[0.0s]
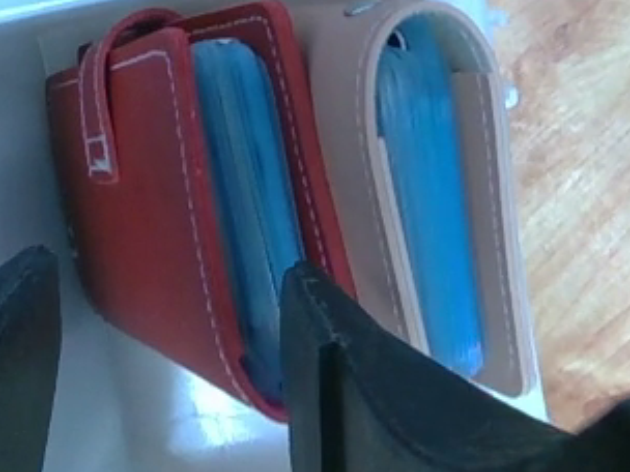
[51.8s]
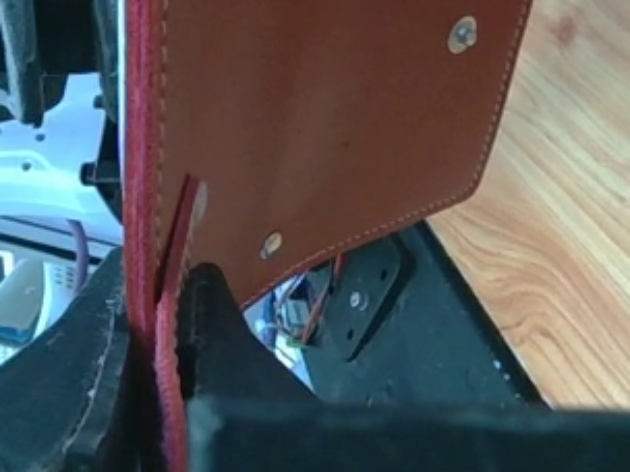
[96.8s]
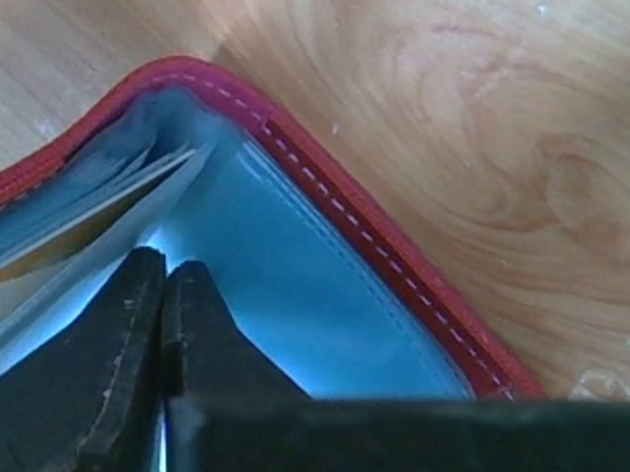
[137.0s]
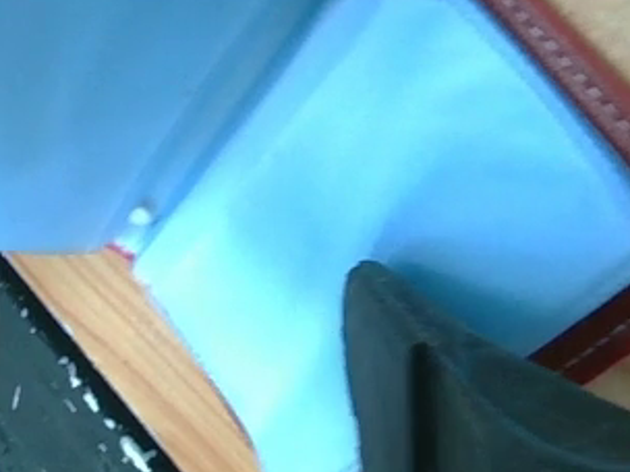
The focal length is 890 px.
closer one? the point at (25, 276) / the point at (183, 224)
The point at (183, 224)
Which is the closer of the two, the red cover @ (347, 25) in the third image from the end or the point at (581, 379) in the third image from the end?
The red cover @ (347, 25) in the third image from the end
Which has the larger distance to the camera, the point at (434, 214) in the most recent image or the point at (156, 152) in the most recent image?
The point at (156, 152) in the most recent image
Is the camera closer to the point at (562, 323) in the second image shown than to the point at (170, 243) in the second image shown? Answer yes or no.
No
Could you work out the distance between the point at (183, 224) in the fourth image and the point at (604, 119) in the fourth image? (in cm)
Approximately 8.2 centimetres
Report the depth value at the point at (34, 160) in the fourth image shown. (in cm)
Approximately 15.5 centimetres
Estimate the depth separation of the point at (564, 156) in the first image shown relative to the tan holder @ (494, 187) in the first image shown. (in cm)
Approximately 9.0 centimetres
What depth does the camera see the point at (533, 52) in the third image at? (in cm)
Approximately 10.8 centimetres
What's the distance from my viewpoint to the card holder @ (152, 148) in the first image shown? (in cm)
Approximately 16.4 centimetres
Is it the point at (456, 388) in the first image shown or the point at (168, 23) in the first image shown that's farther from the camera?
The point at (168, 23) in the first image shown
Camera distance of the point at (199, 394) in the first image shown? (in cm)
Approximately 26.2 centimetres
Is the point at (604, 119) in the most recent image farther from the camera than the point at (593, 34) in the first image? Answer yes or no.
No
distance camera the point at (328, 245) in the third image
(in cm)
Approximately 13.1 centimetres
